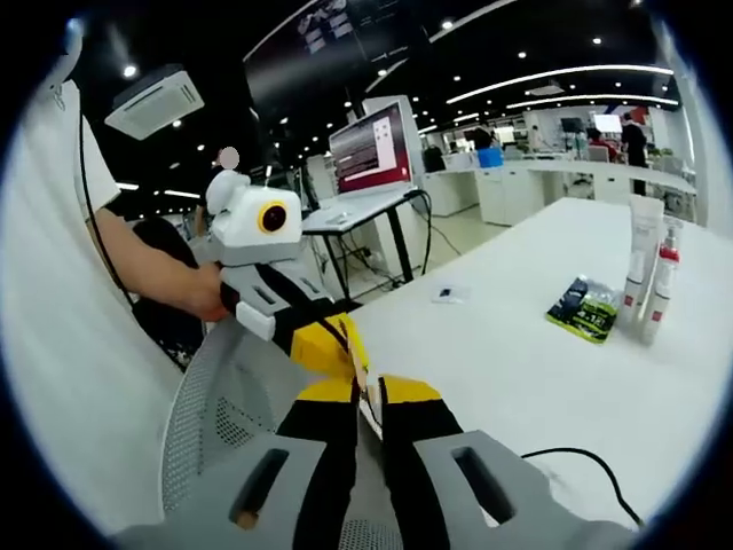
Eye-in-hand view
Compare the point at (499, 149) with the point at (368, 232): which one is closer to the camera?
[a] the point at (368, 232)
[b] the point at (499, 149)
a
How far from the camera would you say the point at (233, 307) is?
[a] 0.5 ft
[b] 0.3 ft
a
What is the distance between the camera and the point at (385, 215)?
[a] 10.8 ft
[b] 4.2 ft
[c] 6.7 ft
c
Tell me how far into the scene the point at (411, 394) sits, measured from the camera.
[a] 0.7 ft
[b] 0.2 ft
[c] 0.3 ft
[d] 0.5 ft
c
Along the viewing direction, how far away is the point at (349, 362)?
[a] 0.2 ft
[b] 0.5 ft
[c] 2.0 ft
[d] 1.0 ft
b
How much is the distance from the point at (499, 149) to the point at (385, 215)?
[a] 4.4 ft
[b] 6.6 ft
b
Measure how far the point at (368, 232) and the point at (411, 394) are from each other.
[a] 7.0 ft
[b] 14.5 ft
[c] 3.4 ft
a
